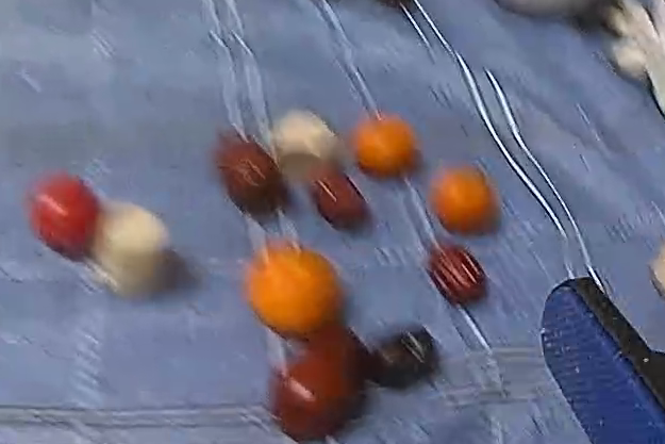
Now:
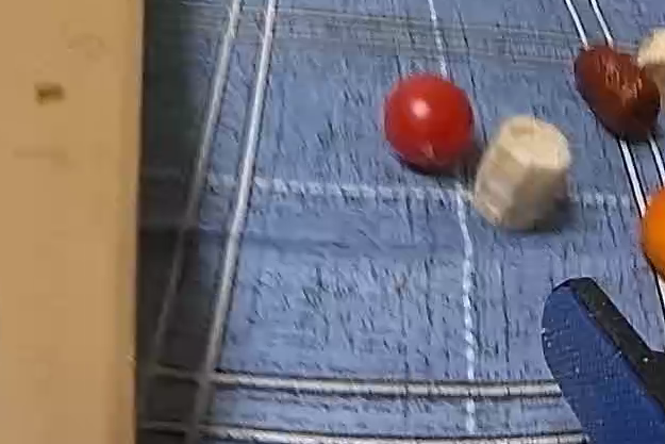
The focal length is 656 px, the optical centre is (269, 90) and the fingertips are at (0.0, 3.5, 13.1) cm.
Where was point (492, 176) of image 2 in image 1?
[104, 257]
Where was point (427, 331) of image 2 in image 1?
[58, 374]
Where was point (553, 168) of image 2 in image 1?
[146, 250]
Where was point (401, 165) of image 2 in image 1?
[50, 249]
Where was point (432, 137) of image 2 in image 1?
[68, 229]
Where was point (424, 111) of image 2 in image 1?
[60, 209]
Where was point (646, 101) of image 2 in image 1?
[269, 182]
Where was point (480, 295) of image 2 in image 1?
[101, 347]
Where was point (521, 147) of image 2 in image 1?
[120, 232]
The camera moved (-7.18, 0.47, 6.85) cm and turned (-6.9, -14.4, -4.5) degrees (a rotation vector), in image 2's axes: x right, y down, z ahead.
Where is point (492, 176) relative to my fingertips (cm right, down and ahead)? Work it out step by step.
In image 1: (104, 257)
Lens distortion: too large to triangulate
Depth by eye ≈ 19.2 cm
Right of the camera ≈ 6.8 cm
Down from the camera ≈ 2.6 cm
From the fingertips = (right, down, depth) − fingertips = (6.8, 2.6, 19.2) − (0.0, 3.5, 13.1) = (6.8, -0.9, 6.1) cm
If I closed now, would that point be between the fingertips? no
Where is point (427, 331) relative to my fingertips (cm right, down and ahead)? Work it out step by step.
In image 1: (58, 374)
Lens distortion: too large to triangulate
Depth by eye ≈ 17.2 cm
Right of the camera ≈ 4.4 cm
Down from the camera ≈ 6.8 cm
From the fingertips = (right, down, depth) − fingertips = (4.4, 6.8, 17.2) − (0.0, 3.5, 13.1) = (4.4, 3.3, 4.1) cm
If I closed now, would that point be between the fingertips? no
